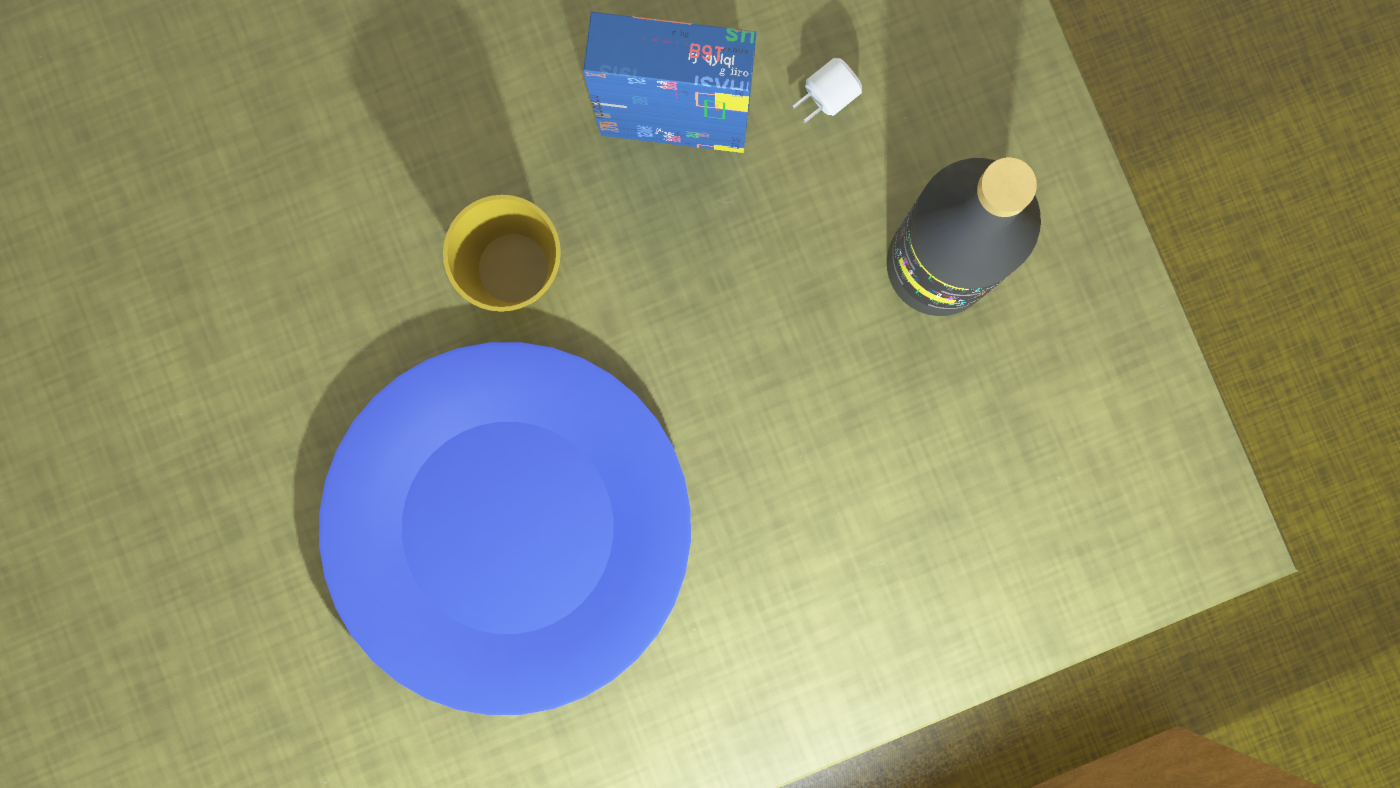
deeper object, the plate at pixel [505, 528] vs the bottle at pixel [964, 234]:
The plate
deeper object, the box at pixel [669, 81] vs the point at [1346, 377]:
The point at [1346, 377]
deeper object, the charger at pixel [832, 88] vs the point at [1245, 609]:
The point at [1245, 609]
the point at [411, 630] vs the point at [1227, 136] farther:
The point at [1227, 136]
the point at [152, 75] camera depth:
1.3 m
